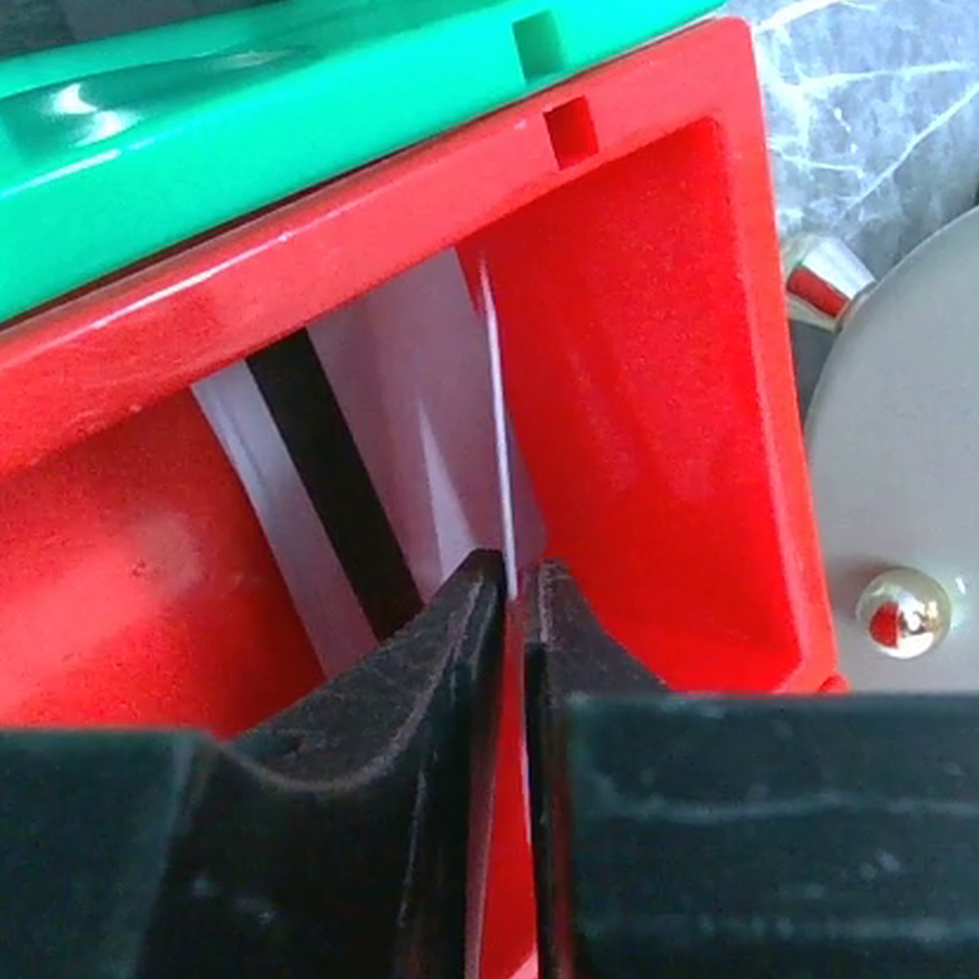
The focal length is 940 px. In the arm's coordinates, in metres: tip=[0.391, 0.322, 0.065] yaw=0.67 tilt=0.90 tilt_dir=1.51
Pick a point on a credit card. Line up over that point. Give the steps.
Credit card: pixel (430, 368)
Where the gripper would land: (375, 489)
Offset right in the image ~ 0.013 m
Offset up in the image ~ 0.023 m
Image right, in the arm's axes = (cos(yaw), sin(yaw)) = (cos(0.67), sin(0.67)) = (0.784, 0.621)
Image up, in the arm's axes = (-sin(yaw), cos(yaw)) = (-0.621, 0.784)
Move = offset right * image right + offset up * image up = 0.013 * (0.784, 0.621) + 0.023 * (-0.621, 0.784) = (-0.004, 0.026) m
New position = tip + move = (0.391, 0.322) + (-0.004, 0.026) = (0.387, 0.348) m
Length of the move = sqrt((-0.004)**2 + 0.026**2) = 0.026 m
Lined up before the move (within 0.02 m)? 0.026 >= 0.02, so no
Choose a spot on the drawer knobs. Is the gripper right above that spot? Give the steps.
Drawer knobs: pixel (901, 610)
Where the gripper would land: (375, 489)
Offset right in the image ~ 0.120 m
Offset up in the image ~ -0.042 m
Image right, in the arm's axes = (cos(yaw), sin(yaw)) = (cos(0.67), sin(0.67)) = (0.784, 0.621)
Image up, in the arm's axes = (-sin(yaw), cos(yaw)) = (-0.621, 0.784)
Move = offset right * image right + offset up * image up = 0.120 * (0.784, 0.621) + (-0.042) * (-0.621, 0.784) = (0.120, 0.042) m
New position = tip + move = (0.391, 0.322) + (0.120, 0.042) = (0.511, 0.364) m
Length of the move = sqrt(0.120**2 + 0.042**2) = 0.127 m
Lined up (within 0.02 m)? 0.127 >= 0.02, so no
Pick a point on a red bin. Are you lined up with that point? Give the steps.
Red bin: pixel (664, 368)
Where the gripper would land: (375, 489)
Offset right in the image ~ 0.024 m
Offset up in the image ~ 0.029 m
Image right, in the arm's axes = (cos(yaw), sin(yaw)) = (cos(0.67), sin(0.67)) = (0.784, 0.621)
Image up, in the arm's axes = (-sin(yaw), cos(yaw)) = (-0.621, 0.784)
Move = offset right * image right + offset up * image up = 0.024 * (0.784, 0.621) + 0.029 * (-0.621, 0.784) = (0.001, 0.038) m
New position = tip + move = (0.391, 0.322) + (0.001, 0.038) = (0.392, 0.360) m
Length of the move = sqrt(0.001**2 + 0.038**2) = 0.038 m
Lined up (within 0.02 m)? 0.038 >= 0.02, so no
